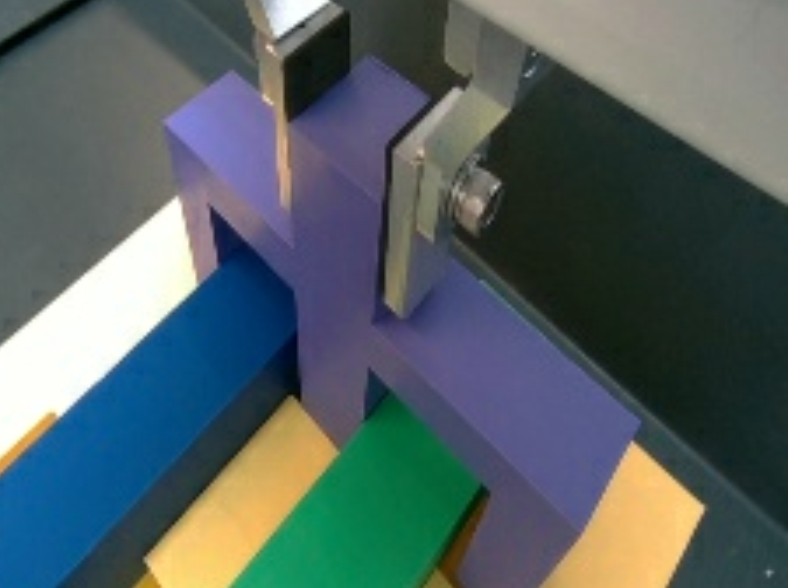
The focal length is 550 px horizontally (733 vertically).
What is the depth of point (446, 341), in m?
0.145
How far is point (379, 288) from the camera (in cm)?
14.1
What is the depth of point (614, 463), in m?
0.129
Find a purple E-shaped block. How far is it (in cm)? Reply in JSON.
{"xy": [548, 442], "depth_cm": 13.1}
